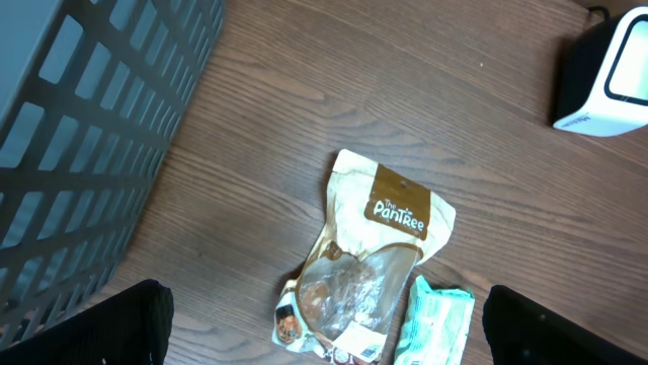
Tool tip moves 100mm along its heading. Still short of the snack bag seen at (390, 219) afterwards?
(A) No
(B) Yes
(B)
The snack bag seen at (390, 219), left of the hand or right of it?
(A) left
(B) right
(B)
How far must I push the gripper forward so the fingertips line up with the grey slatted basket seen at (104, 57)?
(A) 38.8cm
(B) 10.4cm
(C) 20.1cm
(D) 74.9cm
(B)
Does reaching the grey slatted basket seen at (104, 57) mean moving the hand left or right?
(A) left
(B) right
(A)
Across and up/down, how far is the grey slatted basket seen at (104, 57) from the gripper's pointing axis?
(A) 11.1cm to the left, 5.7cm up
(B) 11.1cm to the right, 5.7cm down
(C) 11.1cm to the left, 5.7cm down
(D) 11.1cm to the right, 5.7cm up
(A)
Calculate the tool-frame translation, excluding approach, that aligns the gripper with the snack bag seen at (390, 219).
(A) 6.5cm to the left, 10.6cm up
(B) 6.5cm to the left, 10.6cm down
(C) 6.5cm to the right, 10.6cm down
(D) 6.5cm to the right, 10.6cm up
(C)
